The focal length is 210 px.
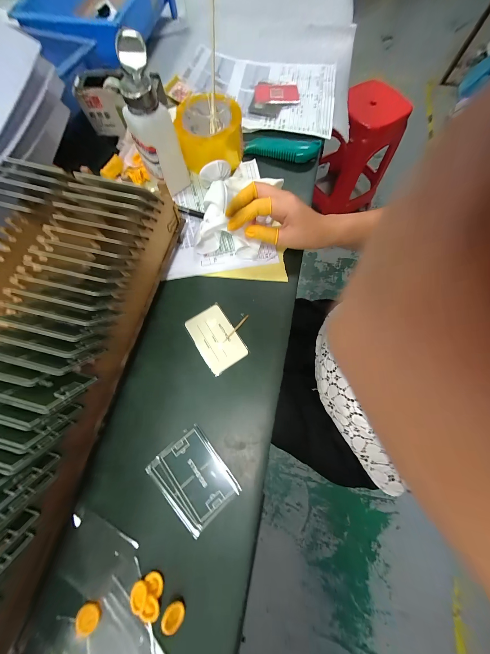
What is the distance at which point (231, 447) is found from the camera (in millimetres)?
244

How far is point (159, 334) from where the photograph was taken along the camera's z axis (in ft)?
0.95

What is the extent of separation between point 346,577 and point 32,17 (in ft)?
5.68

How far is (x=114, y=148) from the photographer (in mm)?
384

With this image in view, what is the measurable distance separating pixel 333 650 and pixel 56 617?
108.9 cm

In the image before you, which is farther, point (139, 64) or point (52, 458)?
point (139, 64)

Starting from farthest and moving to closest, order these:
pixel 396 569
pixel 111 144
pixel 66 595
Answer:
1. pixel 396 569
2. pixel 111 144
3. pixel 66 595

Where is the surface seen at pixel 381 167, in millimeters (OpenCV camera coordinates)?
(675, -789, 1021)

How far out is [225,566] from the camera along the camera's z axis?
0.710 ft

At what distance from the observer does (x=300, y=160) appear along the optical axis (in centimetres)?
36.2

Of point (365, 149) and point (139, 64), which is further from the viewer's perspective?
point (365, 149)

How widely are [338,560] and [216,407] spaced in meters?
1.04

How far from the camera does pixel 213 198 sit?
0.32 m

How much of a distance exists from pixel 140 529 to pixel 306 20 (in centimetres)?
124.0

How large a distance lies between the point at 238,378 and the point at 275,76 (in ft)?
2.01

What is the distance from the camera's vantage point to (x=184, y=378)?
278 mm

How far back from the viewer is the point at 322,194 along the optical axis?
1047mm

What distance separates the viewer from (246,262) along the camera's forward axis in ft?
1.03

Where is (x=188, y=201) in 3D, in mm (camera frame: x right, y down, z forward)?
(-95, -211, 348)

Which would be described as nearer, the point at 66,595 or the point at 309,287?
the point at 66,595

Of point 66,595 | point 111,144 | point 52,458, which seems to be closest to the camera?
point 52,458

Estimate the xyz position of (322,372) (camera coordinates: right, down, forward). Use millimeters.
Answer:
(139, 82, 371)

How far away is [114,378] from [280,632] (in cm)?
118.3
